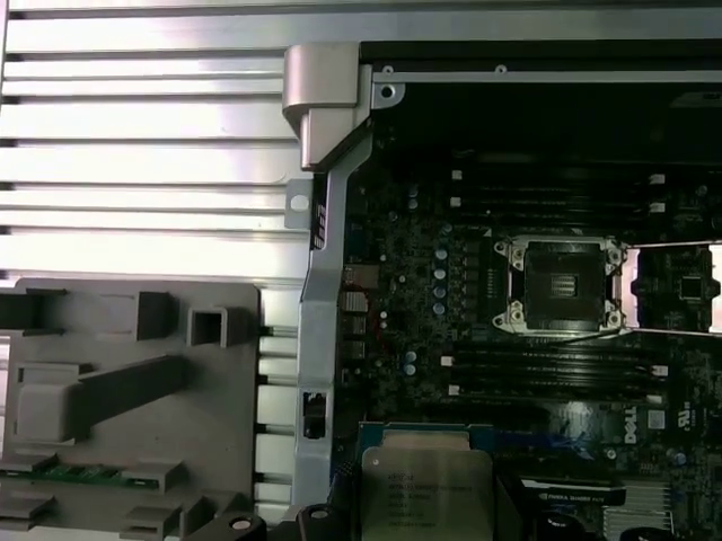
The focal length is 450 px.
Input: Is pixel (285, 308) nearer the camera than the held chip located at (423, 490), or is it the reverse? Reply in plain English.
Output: In the comparison between pixel (285, 308) and the held chip located at (423, 490), the closer to the camera is the held chip located at (423, 490).
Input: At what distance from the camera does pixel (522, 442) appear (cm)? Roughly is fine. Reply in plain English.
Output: Pixel (522, 442) appears at a camera distance of 31 centimetres.
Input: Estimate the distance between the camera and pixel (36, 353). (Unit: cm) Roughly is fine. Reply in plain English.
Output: The camera sees pixel (36, 353) at a depth of 38 centimetres.
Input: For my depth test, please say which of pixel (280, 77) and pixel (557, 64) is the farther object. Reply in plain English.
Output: Depth comparison of pixel (280, 77) and pixel (557, 64): the farther is pixel (280, 77).
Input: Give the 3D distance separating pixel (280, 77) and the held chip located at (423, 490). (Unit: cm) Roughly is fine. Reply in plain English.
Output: Taking depth into account, pixel (280, 77) and the held chip located at (423, 490) are 35 centimetres apart.
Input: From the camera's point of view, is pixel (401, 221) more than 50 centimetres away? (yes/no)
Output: no
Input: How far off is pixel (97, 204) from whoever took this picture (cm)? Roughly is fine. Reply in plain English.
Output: By my estimate, pixel (97, 204) is 39 centimetres from the camera.
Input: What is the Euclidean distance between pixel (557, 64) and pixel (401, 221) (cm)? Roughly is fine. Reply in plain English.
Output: The distance of pixel (557, 64) from pixel (401, 221) is about 17 centimetres.
